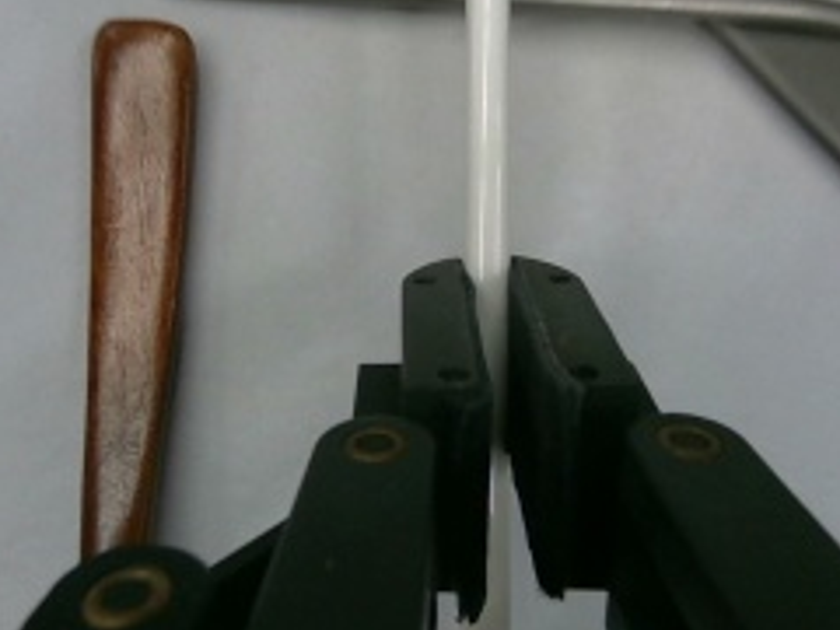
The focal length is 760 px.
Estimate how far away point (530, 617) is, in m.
0.113
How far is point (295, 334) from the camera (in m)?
0.125
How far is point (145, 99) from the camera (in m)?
0.120
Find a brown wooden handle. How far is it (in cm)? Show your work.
Location: (141, 50)
Opposite edges: (93, 287), (177, 291)
Span in pixels = √((177 − 93)² + (291 − 287)²) = 84 px
Physical span ≈ 1.3 cm
Distance from the camera = focal length × physical span ÷ span in pixels = 760 × 1.3 ÷ 84 = 11.8 cm
